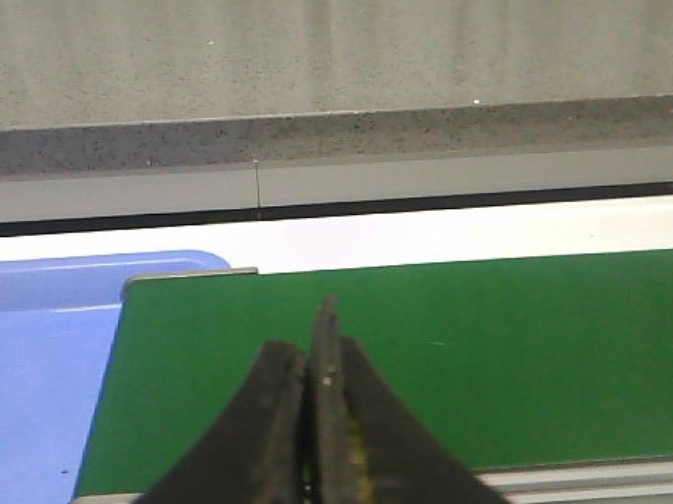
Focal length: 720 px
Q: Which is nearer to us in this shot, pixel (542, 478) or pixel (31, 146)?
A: The nearer one is pixel (542, 478).
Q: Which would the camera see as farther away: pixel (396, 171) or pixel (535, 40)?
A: Pixel (535, 40) lies farther out.
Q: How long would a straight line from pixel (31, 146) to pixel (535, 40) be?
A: It's about 46.5 cm.
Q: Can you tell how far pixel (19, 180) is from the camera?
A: It's roughly 55.9 cm from the lens.
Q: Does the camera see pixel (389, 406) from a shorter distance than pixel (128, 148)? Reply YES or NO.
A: YES
